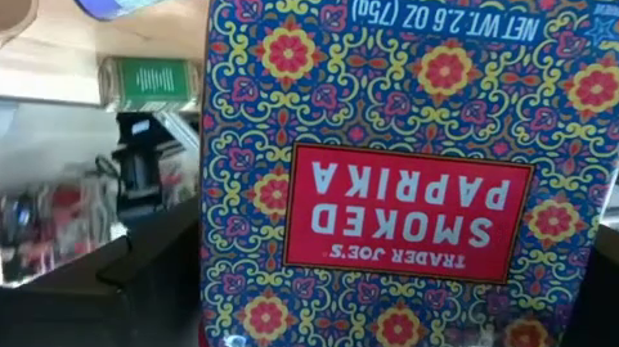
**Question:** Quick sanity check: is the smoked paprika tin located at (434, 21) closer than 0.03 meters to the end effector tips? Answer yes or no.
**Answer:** No.

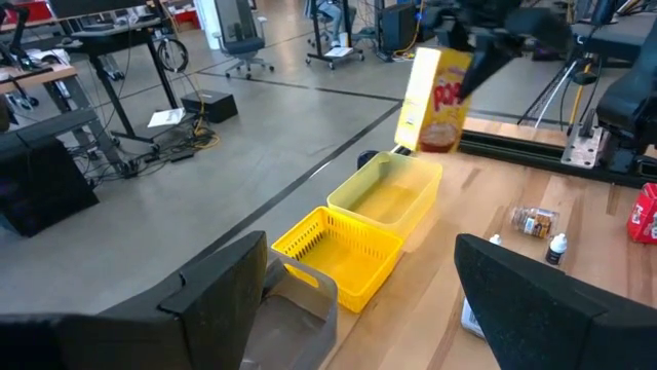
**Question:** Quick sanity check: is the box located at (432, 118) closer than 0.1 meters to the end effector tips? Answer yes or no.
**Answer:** No.

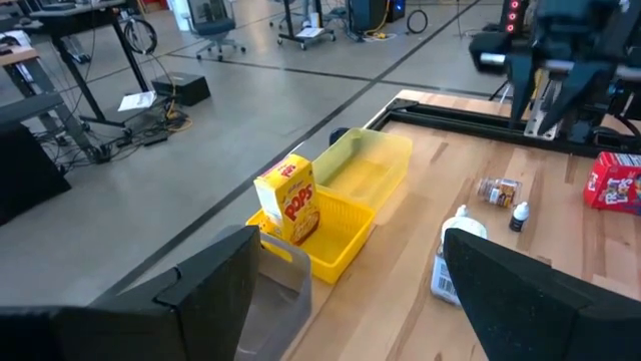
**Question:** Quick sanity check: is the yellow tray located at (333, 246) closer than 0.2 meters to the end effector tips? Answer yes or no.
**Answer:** No.

